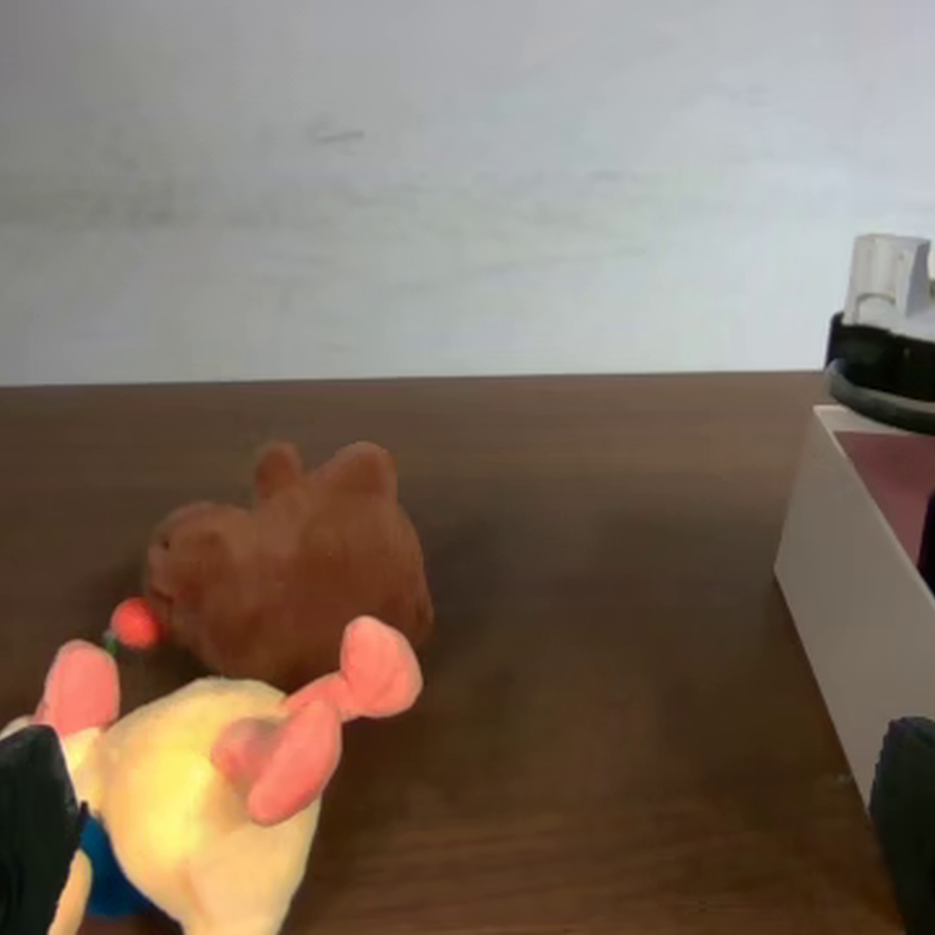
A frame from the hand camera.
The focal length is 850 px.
Using camera axes x right, y down, z forward, what displacement in m would take the gripper's fingertips to the brown plush?
(-0.078, 0.005, 0.228)
